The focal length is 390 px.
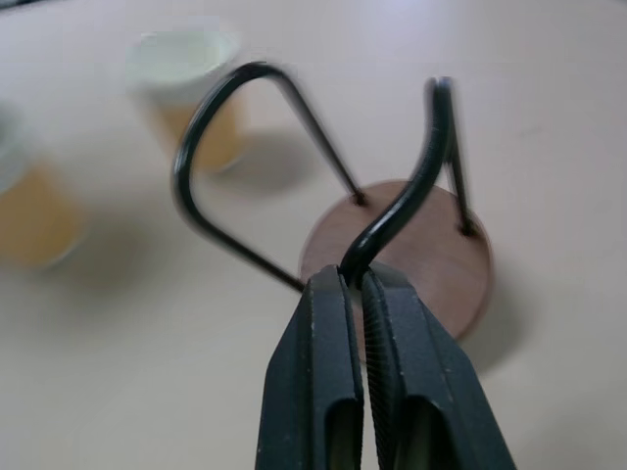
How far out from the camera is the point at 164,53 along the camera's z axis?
0.252 m

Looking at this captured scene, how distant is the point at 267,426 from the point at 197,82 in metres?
0.227

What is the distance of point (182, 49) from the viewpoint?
0.834 feet

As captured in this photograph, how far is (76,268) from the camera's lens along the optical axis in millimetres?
262

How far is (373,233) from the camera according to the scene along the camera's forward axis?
0.313 ft

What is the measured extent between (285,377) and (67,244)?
25.2 centimetres

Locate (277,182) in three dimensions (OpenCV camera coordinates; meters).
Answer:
(-0.023, -0.038, 0.286)

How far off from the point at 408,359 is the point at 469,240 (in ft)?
0.453

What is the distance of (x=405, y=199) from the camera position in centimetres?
9.6

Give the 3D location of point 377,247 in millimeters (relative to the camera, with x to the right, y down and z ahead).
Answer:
(17, 3, 95)

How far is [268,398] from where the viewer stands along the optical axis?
62 millimetres

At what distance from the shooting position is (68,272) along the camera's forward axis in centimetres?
26.1

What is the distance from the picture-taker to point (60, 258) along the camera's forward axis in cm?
26.2

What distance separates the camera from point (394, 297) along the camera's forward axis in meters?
0.075

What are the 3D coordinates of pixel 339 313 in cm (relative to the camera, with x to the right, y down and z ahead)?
(0.6, 1.5, 7.1)
